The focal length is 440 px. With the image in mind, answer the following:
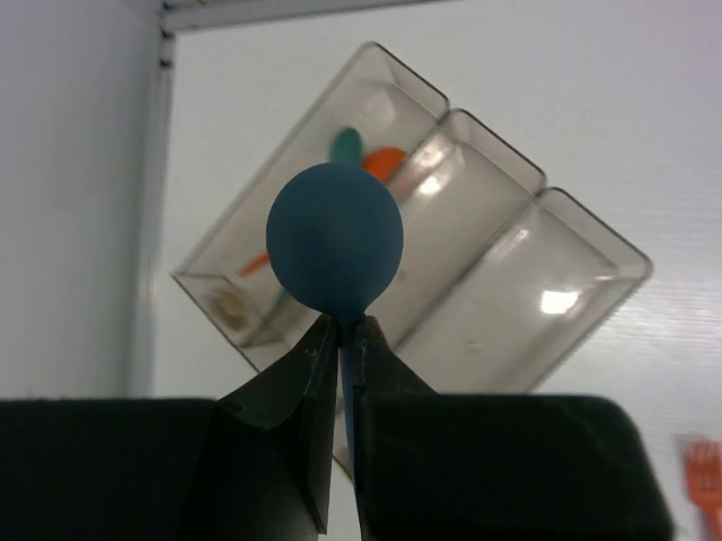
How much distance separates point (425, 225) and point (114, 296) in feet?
1.208

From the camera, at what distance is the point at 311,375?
9.3 cm

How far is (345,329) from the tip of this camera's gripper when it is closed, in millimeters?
7

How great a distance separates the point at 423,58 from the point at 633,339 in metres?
0.263

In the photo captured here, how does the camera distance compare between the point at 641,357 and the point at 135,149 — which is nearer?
the point at 641,357

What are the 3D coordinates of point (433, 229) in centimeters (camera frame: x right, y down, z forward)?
(5.4, -3.7, 34.2)

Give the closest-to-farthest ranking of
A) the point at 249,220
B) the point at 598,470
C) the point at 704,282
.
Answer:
the point at 598,470, the point at 704,282, the point at 249,220

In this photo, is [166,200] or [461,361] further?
[166,200]

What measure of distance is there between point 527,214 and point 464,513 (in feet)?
1.051

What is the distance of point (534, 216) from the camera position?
0.322 m

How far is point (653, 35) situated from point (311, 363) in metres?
0.352

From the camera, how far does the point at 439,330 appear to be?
0.337m

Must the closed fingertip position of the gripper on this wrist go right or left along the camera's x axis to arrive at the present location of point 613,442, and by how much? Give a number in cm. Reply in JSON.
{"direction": "right", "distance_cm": 2.5}

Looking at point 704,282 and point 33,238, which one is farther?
point 33,238

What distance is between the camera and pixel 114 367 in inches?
19.72

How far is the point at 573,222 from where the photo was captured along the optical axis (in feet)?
0.992

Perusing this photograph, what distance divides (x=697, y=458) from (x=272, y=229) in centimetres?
31.9

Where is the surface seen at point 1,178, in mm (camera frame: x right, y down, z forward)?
(-316, -85, 380)

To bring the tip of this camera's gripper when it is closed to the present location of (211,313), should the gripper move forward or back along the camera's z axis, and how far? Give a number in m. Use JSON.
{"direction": "forward", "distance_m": 0.182}

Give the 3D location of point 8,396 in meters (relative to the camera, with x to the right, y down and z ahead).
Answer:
(-0.322, 0.108, 0.395)

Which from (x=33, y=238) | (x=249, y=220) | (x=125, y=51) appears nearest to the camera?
(x=249, y=220)

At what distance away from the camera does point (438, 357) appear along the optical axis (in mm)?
337

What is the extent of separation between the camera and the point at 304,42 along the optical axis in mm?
381

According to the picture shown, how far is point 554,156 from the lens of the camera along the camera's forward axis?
1.049ft

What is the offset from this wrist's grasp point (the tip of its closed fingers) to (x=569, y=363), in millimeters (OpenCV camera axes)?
(151, 45, 161)

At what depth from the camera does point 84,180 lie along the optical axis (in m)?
0.453
